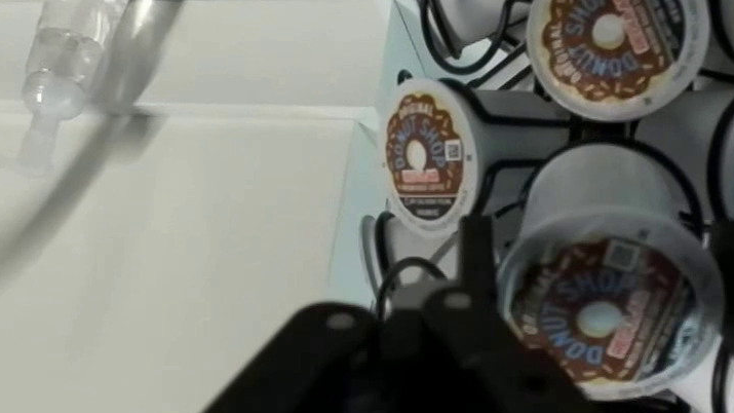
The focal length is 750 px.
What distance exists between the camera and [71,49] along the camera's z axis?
618mm

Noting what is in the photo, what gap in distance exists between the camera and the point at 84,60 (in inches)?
24.57

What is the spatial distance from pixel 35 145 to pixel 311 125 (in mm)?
206

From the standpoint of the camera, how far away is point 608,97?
20.2 centimetres

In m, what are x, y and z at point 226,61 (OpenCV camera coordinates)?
(-0.115, -0.121, 0.643)

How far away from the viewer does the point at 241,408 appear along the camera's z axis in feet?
0.329

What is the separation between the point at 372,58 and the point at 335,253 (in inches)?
6.20

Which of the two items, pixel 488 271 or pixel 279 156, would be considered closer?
pixel 488 271

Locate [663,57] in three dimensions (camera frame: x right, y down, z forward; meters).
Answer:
(0.081, -0.041, 0.197)

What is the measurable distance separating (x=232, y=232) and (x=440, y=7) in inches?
14.68

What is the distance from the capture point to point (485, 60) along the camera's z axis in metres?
0.259

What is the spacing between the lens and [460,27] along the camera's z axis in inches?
10.88

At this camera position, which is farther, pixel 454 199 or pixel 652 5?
pixel 454 199

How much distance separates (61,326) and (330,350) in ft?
1.908

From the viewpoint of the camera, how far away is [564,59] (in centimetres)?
20.5

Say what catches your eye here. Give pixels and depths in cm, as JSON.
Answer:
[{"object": "coffee pod", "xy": [609, 304], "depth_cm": 14.5}]

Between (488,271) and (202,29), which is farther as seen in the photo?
(202,29)

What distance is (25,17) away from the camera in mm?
719
